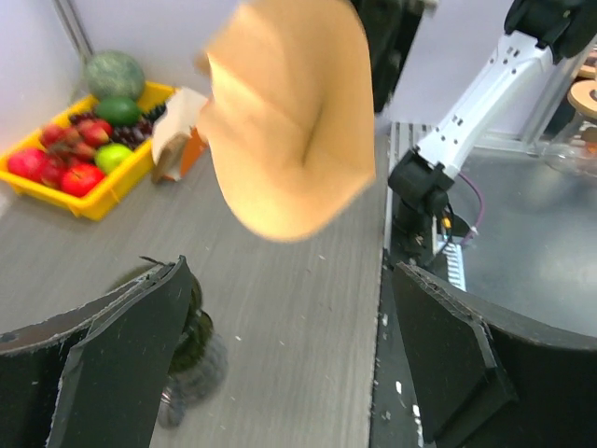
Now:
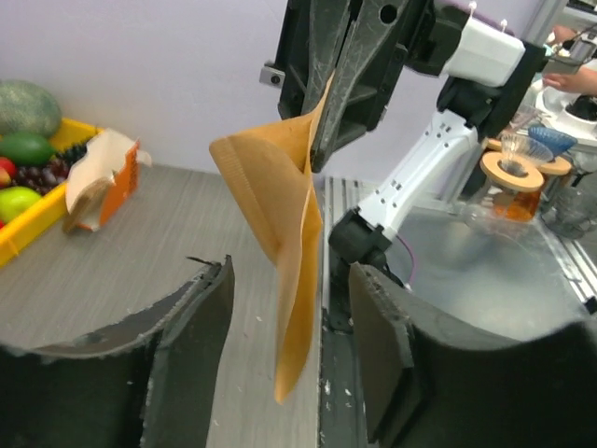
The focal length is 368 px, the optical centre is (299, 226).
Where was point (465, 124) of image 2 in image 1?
[537, 45]
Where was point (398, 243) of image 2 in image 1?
[464, 184]
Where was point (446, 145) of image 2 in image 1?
[513, 71]
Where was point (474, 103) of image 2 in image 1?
[548, 18]
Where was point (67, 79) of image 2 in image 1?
[147, 44]
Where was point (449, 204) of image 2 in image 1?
[529, 145]
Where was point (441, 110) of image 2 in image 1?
[509, 32]
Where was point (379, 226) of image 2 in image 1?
[439, 164]
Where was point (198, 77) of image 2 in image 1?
hidden
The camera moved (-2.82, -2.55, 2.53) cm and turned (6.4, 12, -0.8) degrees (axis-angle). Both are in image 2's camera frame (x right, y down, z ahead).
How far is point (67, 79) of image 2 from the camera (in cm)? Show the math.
Match in image 1: (147, 44)
Lens distortion: small
Corrected for the turn = (147, 44) rotated by (-6.4, -12, 0.8) degrees = (60, 73)
Parallax in x = 60 − 67 = -7 px, too small to triangulate
Depth ≈ 73.6 cm
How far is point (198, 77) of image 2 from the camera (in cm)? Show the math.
Match in image 1: hidden, so can't triangulate
Depth ≈ 71.4 cm
